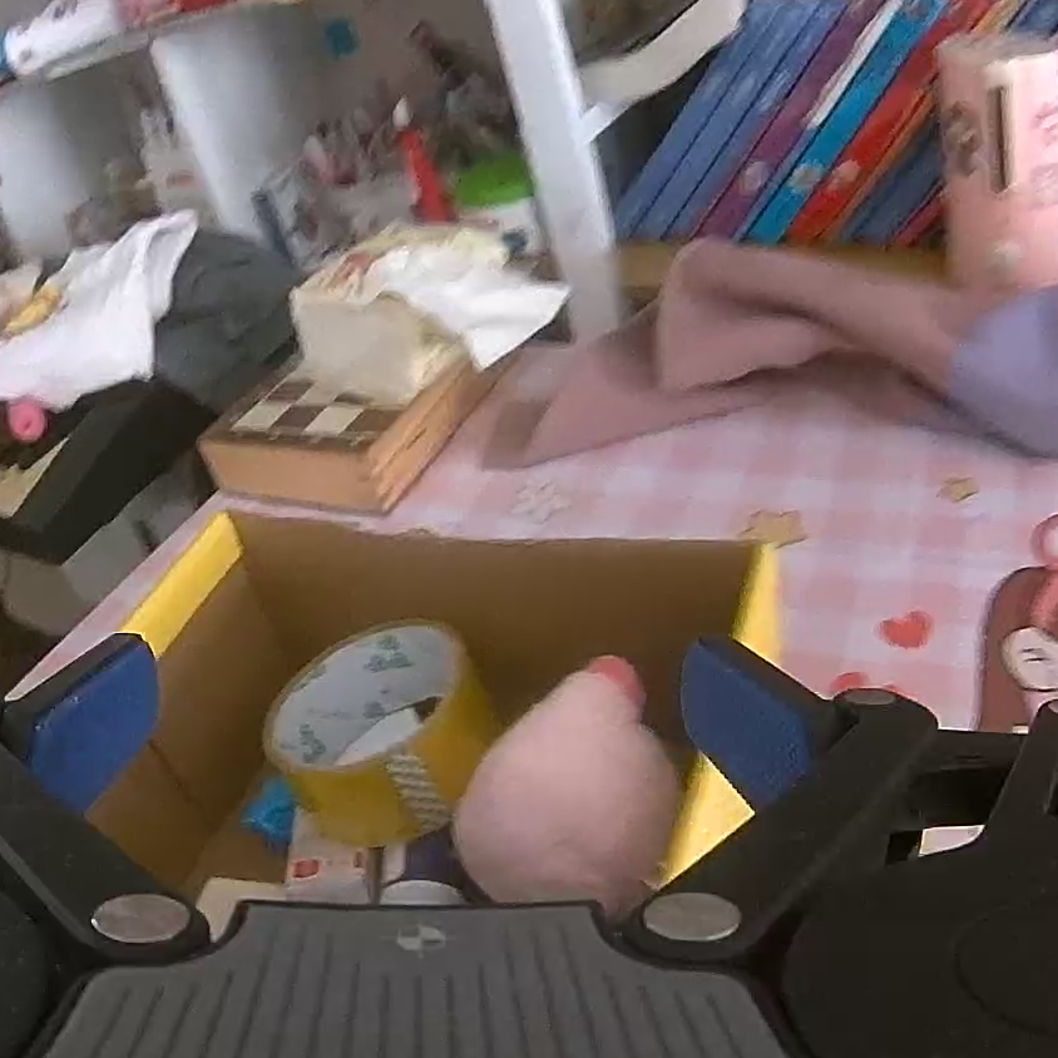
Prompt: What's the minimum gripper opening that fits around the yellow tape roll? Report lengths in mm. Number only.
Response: 80

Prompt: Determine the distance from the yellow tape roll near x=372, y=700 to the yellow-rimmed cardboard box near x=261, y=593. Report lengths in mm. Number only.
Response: 89

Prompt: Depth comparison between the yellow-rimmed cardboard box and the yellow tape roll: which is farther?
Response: yellow-rimmed cardboard box

